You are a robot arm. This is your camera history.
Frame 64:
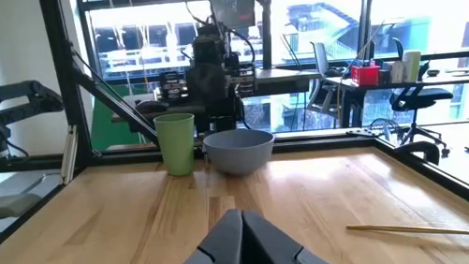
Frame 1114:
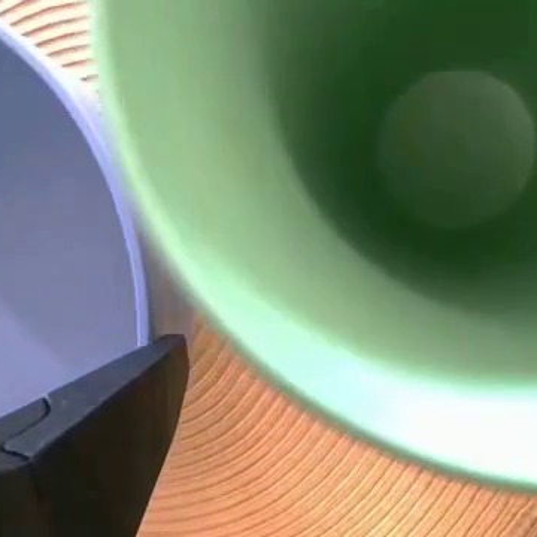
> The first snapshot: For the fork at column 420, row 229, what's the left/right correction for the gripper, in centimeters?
right 26.4cm
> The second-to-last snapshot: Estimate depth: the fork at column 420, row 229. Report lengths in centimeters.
40.4cm
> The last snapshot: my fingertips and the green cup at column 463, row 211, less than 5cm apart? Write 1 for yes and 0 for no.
0
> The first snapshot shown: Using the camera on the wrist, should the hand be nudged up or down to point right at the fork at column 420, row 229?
down
